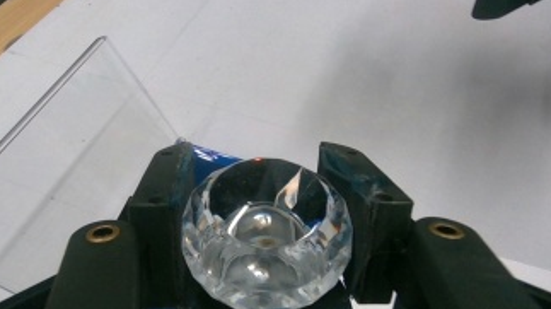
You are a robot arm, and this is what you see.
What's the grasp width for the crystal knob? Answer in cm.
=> about 4.0 cm
